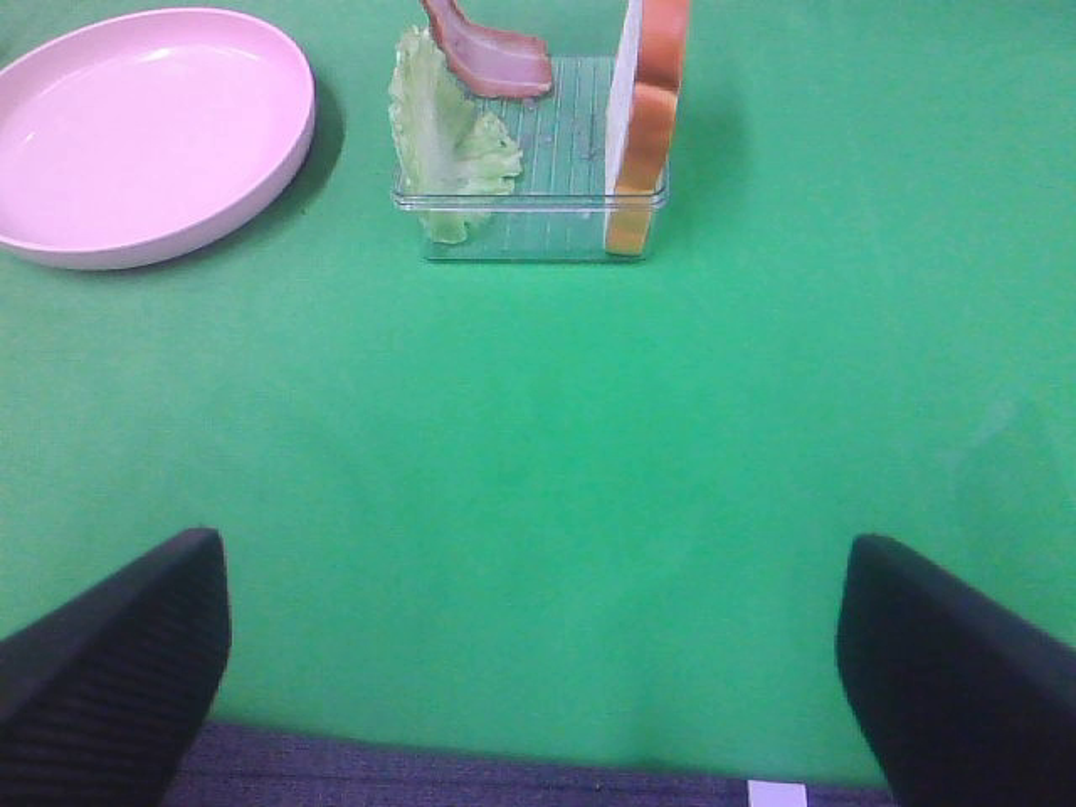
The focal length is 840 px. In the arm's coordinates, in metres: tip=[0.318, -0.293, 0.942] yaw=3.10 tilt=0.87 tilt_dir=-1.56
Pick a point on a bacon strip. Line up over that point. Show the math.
Bacon strip: at (498, 63)
Spot straight below the gripper: (557, 738)
Error right in the image ≈ -0.027 m
Error up in the image ≈ 0.359 m
Image right, in the arm's axes = (cos(yaw), sin(yaw)) = (cos(3.10), sin(3.10)) = (-0.999, 0.042)
Image up, in the arm's axes = (-sin(yaw), cos(yaw)) = (-0.042, -0.999)
Move = error right * image right + error up * image up = -0.027 * (-0.999, 0.042) + 0.359 * (-0.042, -0.999) = (0.012, -0.360) m
New position = tip + move = (0.318, -0.293) + (0.012, -0.360) = (0.330, -0.653) m
Distance to move = sqrt(0.012^2 + (-0.360)^2) = 0.360 m
Already lined up (within 0.02 m)? 0.360 >= 0.02, so no
